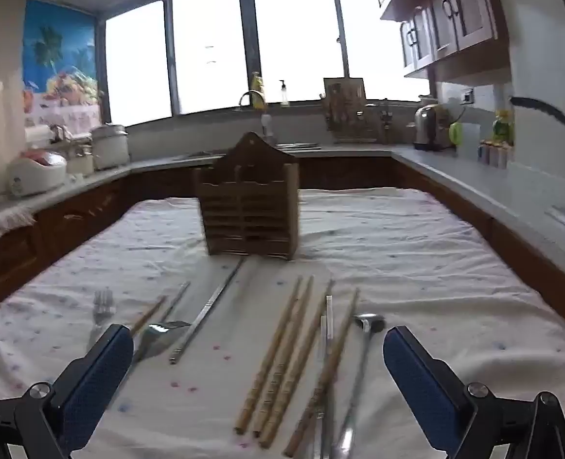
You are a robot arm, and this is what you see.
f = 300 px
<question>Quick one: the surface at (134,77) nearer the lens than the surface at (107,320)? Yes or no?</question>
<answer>No.</answer>
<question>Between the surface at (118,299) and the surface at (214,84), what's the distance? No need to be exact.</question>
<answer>About 2.1 m.</answer>
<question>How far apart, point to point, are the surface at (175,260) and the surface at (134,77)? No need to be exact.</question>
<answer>About 2.3 m.</answer>
